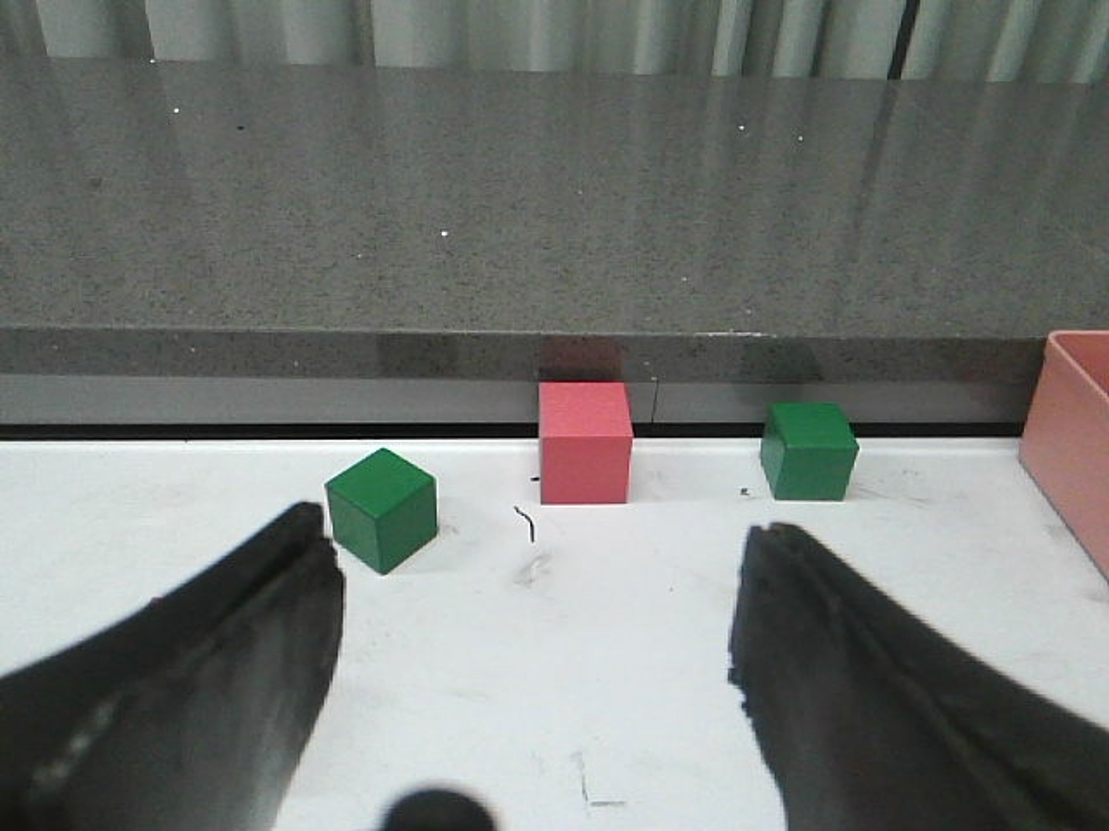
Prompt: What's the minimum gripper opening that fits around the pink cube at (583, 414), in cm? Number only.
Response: 5.9

